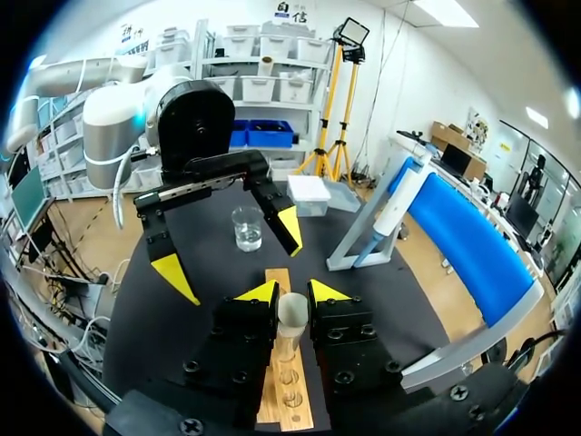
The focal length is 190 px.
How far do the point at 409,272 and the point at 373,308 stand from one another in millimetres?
156

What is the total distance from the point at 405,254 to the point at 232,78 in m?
2.184

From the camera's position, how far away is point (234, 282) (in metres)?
0.348

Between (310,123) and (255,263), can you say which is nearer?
(255,263)

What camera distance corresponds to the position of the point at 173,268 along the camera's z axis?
10.3 centimetres

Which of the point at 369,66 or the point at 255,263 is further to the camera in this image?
the point at 369,66

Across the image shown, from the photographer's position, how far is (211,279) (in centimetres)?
34.5

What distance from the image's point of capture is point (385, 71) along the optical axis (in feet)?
5.861

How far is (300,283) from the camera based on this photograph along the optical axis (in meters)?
0.366

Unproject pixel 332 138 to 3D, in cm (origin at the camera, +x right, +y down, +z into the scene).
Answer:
(47.9, -93.2, 225.6)

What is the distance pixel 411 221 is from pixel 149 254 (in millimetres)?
2379

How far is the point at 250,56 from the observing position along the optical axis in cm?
117.8

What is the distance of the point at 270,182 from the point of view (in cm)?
18.3

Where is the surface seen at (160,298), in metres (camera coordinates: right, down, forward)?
(-0.263, 0.168, 0.280)

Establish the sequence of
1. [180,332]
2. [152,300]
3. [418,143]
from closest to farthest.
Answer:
1. [180,332]
2. [152,300]
3. [418,143]

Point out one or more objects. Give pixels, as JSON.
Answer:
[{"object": "test tube", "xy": [290, 318]}]

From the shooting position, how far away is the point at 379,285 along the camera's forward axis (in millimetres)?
371

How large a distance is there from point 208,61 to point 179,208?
4.730ft
